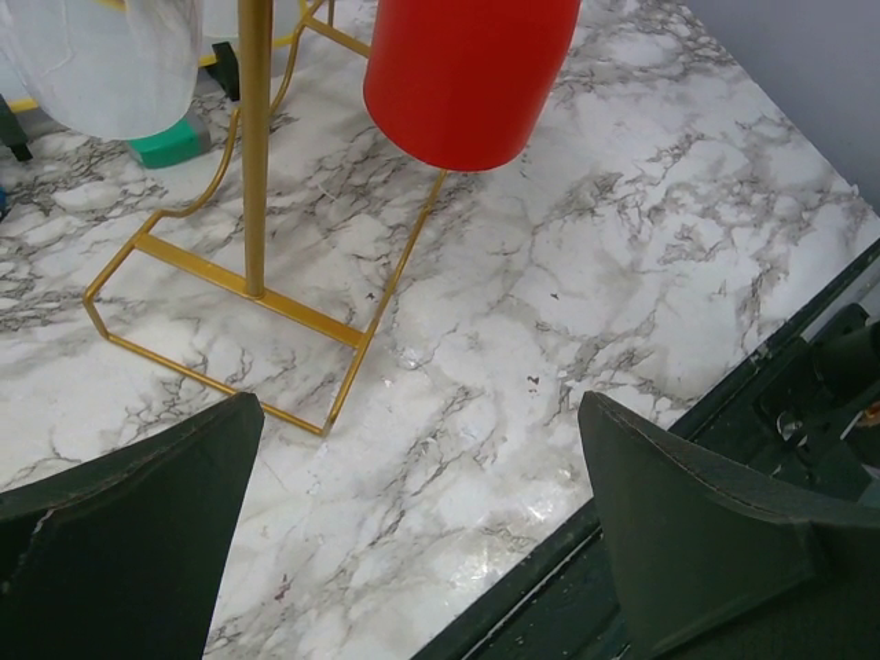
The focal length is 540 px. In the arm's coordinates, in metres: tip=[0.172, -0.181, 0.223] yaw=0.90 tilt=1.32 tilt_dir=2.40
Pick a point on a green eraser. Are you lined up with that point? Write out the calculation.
Green eraser: at (184, 140)
Where the gripper would land, going straight down: (337, 506)
Offset right in the image ≈ -0.131 m
Offset up in the image ≈ 0.243 m
Image right, in the arm's axes = (cos(yaw), sin(yaw)) = (cos(0.90), sin(0.90)) = (0.622, 0.783)
Image up, in the arm's axes = (-sin(yaw), cos(yaw)) = (-0.783, 0.622)
Move = offset right × image right + offset up × image up = -0.131 × (0.622, 0.783) + 0.243 × (-0.783, 0.622) = (-0.272, 0.049) m
Goal = tip + move = (0.172, -0.181) + (-0.272, 0.049) = (-0.100, -0.132) m
Distance to move = √((-0.272)² + 0.049²) = 0.276 m
Lined up (within 0.02 m)? 0.276 ≥ 0.02, so no
